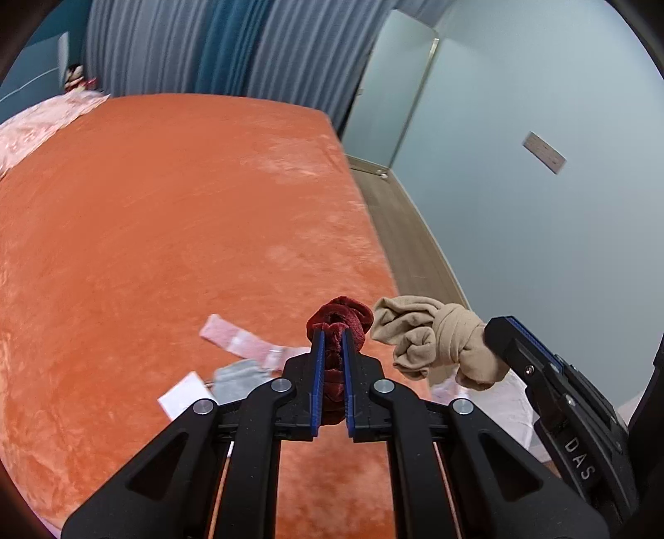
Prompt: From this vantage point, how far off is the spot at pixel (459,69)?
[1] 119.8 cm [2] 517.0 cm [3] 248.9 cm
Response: [1] 119.8 cm

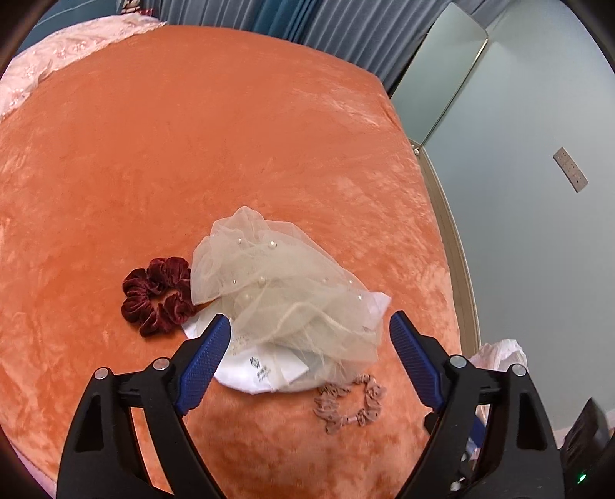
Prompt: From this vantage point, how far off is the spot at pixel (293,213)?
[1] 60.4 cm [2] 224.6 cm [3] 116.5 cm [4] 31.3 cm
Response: [4] 31.3 cm

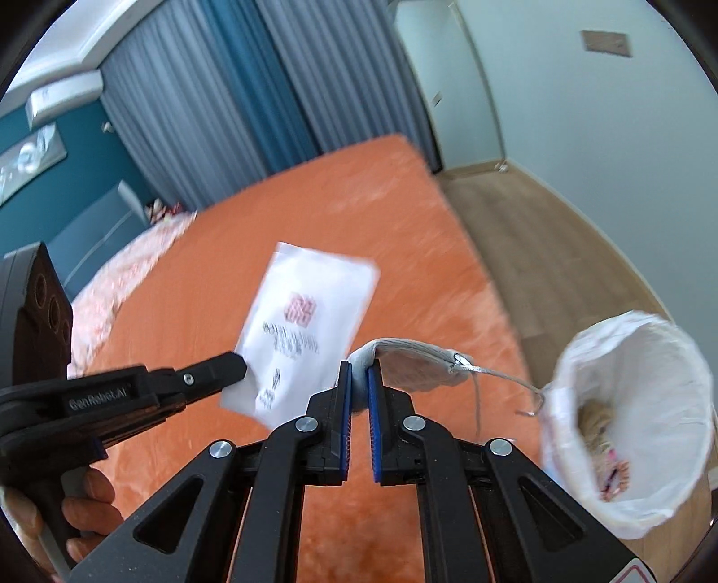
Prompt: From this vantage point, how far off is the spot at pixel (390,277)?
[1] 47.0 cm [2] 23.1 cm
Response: [1] 47.0 cm

